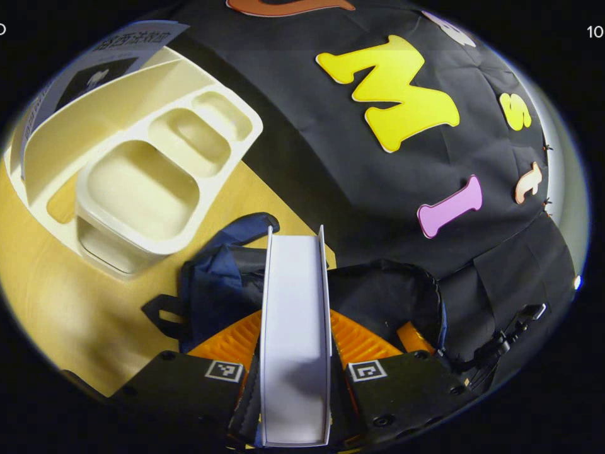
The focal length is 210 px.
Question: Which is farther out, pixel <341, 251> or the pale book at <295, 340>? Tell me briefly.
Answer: Pixel <341, 251> sits farther back.

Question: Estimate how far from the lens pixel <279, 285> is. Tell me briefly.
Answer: Somewhere near 12.0 cm.

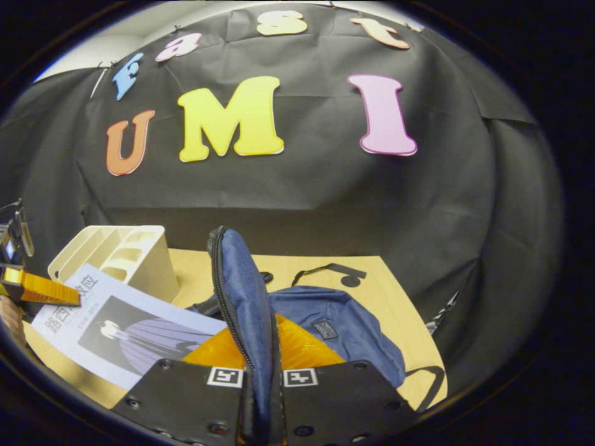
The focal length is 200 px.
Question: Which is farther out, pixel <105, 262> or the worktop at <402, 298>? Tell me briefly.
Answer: The worktop at <402, 298> sits farther back.

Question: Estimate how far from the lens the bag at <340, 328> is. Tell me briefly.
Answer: Somewhere near 31.0 cm.

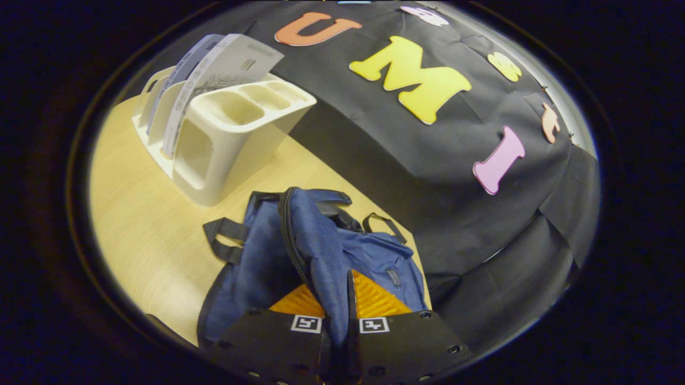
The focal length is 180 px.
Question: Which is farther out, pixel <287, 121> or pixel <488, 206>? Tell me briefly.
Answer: Pixel <488, 206> sits farther back.

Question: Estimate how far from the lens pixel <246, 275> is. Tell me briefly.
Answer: Somewhere near 15.6 cm.

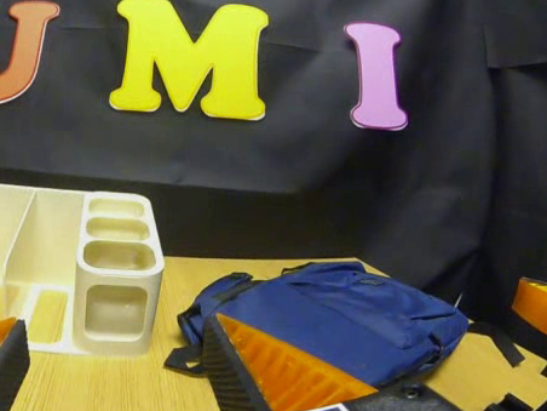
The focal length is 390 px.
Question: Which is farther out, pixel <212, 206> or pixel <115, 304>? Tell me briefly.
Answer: Pixel <212, 206> sits farther back.

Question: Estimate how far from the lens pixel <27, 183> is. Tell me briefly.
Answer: Somewhere near 66.5 cm.

